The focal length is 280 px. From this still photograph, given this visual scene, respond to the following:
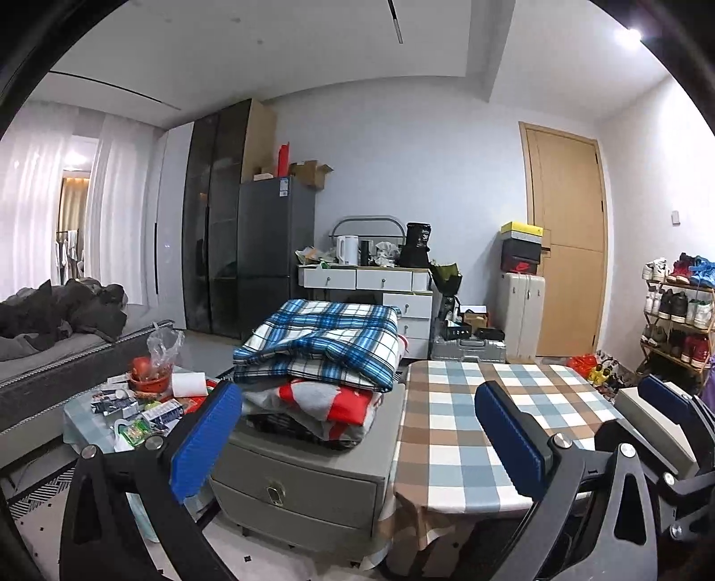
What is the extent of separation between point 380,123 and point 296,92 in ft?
2.826

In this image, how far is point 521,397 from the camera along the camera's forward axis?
0.540 meters

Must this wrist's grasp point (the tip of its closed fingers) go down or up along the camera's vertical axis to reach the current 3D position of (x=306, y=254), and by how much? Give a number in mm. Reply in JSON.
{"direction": "up", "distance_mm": 360}

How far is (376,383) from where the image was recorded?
11.43 inches

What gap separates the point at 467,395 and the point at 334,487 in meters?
0.385

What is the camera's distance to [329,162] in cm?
200.8

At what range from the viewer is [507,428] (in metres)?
0.081

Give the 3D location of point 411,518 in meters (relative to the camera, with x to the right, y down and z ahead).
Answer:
(0.073, 0.275, 0.270)

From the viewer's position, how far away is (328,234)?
6.909 feet

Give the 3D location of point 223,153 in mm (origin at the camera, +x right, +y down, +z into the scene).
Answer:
(-1003, -1151, 1732)

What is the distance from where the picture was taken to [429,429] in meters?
0.438

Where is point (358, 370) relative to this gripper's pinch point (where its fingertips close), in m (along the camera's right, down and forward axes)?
(0.005, 0.038, 0.163)

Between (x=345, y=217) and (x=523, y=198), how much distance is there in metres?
1.406

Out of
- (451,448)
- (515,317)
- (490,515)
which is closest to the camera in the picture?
(490,515)

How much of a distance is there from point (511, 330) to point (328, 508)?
1585 mm

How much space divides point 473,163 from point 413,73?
2.890 feet

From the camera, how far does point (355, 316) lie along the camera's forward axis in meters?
0.367

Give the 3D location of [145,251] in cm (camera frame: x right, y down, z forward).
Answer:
(-188.1, -46.8, 195.1)

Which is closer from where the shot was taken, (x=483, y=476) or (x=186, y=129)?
(x=483, y=476)

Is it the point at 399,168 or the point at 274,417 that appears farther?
the point at 399,168

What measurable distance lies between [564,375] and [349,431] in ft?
2.446

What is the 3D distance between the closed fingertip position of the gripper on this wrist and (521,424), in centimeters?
8.0

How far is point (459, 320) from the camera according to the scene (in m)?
1.498

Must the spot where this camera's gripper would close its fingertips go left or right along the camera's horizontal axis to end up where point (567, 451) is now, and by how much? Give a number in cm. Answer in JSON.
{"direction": "right", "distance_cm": 6.8}

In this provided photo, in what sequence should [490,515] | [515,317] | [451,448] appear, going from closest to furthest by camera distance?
[490,515] < [451,448] < [515,317]

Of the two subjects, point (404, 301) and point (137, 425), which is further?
point (404, 301)

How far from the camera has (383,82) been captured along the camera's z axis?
176.0 centimetres
